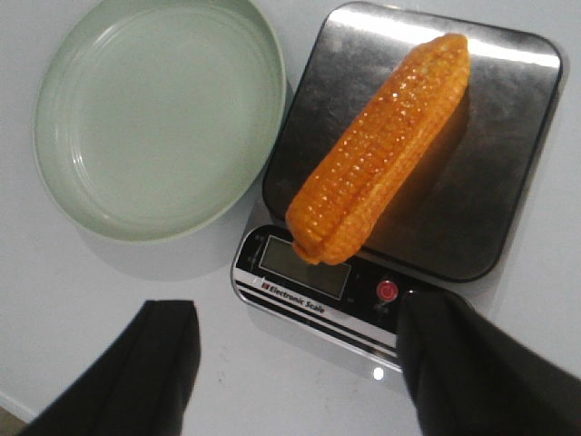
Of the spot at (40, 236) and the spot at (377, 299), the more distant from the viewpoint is the spot at (40, 236).
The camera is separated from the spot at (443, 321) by 97 mm.
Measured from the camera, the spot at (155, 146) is 330 mm away.
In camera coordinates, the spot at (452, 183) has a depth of 241 mm.
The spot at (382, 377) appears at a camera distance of 270 mm.
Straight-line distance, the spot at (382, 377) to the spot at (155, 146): 221 mm.
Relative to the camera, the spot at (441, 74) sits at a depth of 216 mm.
